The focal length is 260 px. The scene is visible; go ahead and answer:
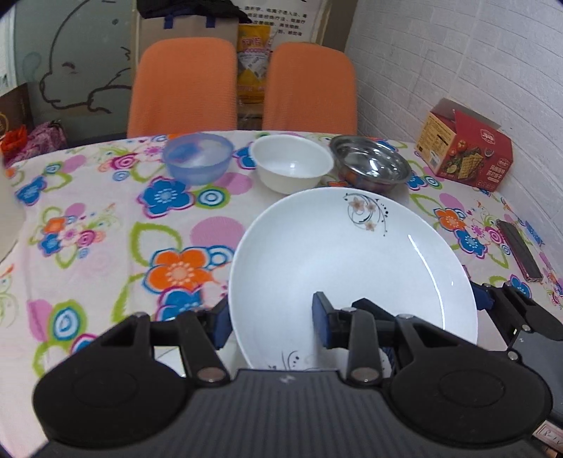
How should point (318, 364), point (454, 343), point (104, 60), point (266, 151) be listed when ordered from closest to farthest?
point (454, 343), point (318, 364), point (266, 151), point (104, 60)

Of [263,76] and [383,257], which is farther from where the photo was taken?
[263,76]

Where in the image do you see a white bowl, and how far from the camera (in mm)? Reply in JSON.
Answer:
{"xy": [292, 167], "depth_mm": 400}

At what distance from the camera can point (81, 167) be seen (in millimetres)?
328

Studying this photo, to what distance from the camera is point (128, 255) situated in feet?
0.804

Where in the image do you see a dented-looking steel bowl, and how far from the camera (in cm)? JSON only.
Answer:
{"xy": [369, 166], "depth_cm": 43.1}

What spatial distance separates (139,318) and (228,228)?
0.714ft

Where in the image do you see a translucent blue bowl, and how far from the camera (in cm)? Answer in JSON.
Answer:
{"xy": [197, 157], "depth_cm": 36.7}

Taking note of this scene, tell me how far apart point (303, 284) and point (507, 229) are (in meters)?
0.519

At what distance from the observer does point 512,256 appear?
37.1 cm

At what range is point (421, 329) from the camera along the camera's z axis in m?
0.084

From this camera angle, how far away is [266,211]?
164 mm

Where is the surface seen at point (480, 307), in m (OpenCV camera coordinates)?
(0.142, 0.054, 0.153)

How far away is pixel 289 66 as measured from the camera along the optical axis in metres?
0.783

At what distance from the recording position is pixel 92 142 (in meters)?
1.138

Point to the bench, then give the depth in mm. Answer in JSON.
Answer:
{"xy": [106, 229], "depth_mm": 261}

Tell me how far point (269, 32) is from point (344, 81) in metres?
0.517

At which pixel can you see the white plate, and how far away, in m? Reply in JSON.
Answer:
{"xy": [352, 264], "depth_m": 0.185}

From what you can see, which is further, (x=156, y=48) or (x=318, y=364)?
(x=156, y=48)

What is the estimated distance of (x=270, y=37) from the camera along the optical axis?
1021 millimetres

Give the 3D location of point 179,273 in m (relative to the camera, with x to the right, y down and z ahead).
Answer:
(-0.112, 0.040, 0.246)

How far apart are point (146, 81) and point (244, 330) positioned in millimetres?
877
